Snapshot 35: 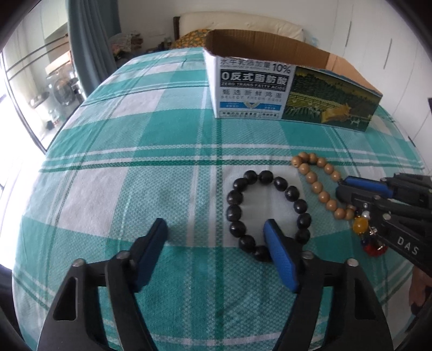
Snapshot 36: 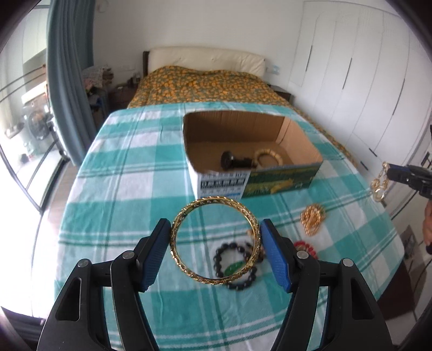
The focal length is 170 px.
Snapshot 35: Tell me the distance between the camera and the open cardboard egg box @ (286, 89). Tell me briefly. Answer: Depth: 16.0 centimetres.
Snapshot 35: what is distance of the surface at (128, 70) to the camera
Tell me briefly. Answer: 36.2 centimetres, roughly.
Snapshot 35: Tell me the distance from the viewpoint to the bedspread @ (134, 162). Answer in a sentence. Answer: Its depth is about 15.9 centimetres.
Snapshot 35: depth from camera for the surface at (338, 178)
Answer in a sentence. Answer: The depth is 14.0 centimetres.
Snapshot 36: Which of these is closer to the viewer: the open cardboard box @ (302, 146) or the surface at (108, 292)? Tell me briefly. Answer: Looks like the surface at (108, 292).
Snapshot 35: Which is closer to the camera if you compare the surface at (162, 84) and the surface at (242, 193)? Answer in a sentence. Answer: I'd say the surface at (242, 193).
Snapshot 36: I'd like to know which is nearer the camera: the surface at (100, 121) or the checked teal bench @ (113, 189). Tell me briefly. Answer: The checked teal bench @ (113, 189), I think.
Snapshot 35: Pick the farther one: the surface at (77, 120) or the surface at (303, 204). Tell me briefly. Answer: Farther: the surface at (77, 120)
